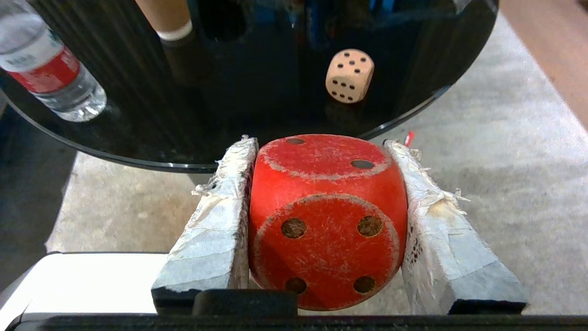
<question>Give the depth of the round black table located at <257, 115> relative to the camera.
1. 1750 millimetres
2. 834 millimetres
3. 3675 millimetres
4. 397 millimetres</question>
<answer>4. 397 millimetres</answer>
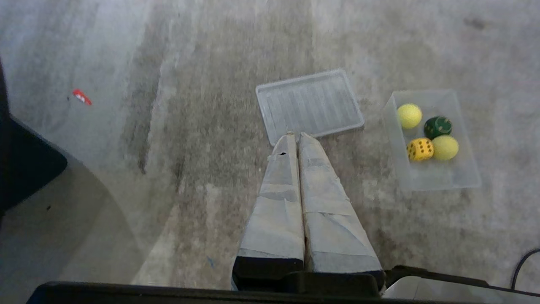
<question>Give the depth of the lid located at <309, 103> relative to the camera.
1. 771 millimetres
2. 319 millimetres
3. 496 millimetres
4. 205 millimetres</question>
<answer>1. 771 millimetres</answer>
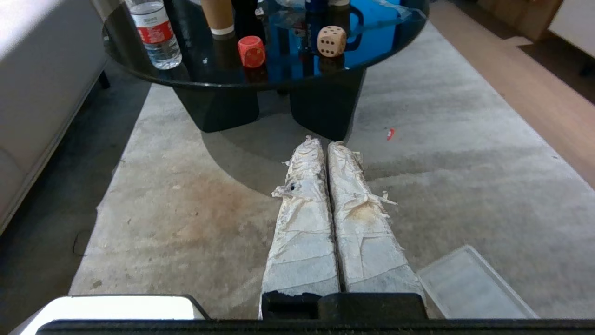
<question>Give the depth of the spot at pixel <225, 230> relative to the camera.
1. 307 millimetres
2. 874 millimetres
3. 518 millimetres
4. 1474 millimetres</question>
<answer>2. 874 millimetres</answer>
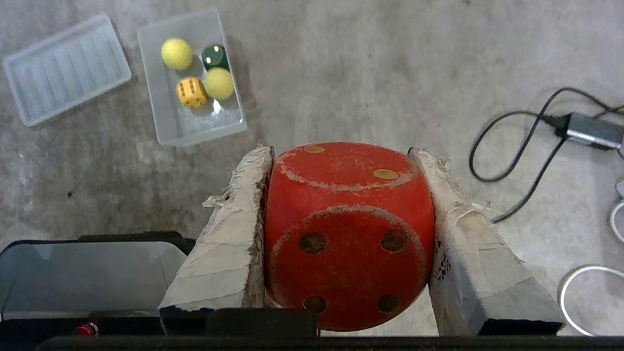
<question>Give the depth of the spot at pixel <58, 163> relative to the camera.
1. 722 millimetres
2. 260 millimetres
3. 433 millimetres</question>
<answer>1. 722 millimetres</answer>
